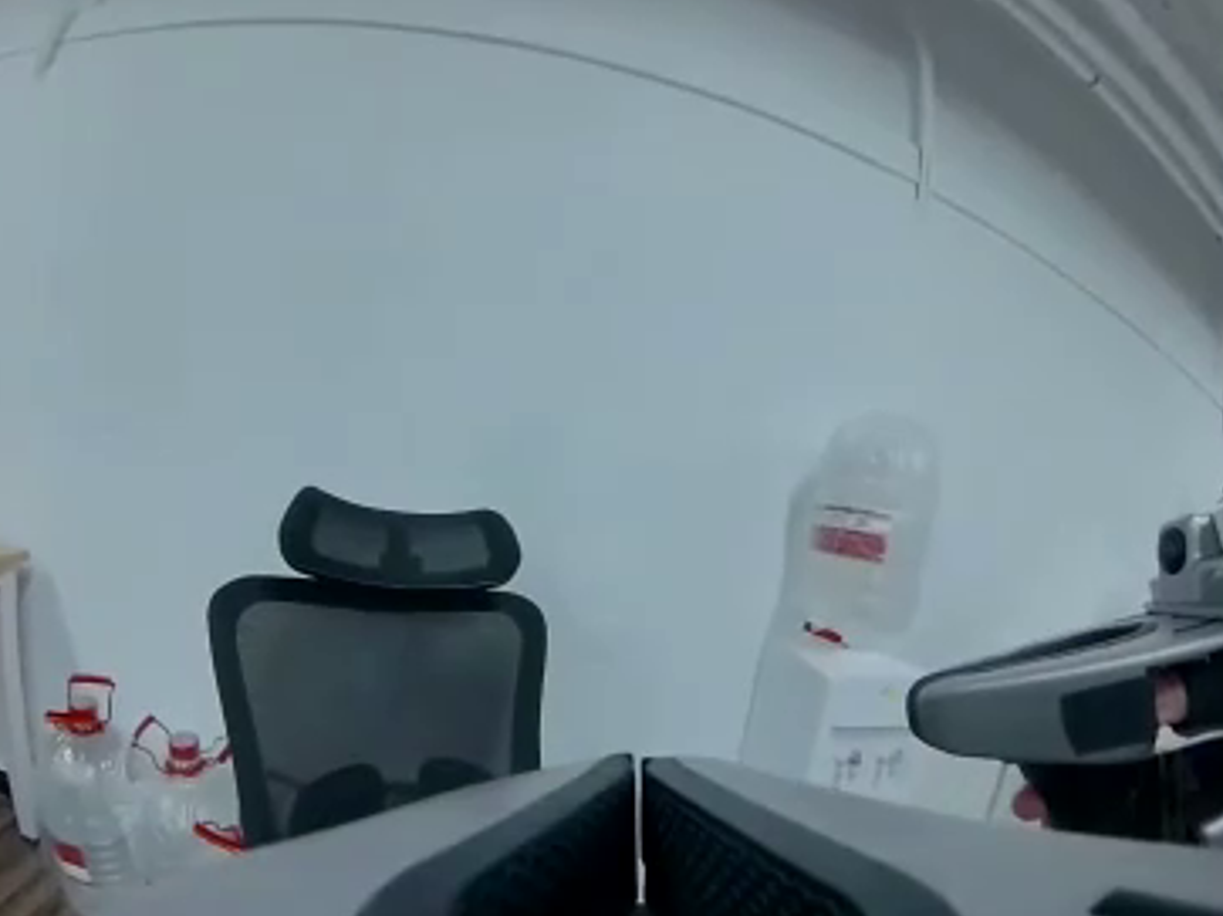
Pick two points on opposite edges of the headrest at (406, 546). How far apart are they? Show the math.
Real span ≈ 34.7 cm
Edges: (281, 529), (518, 561)
Apparent span = √((518 - 281)² + (561 - 529)²) = 239 px
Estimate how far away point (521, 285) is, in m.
0.994
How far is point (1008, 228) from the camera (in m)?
1.289
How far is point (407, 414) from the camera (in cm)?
96.1
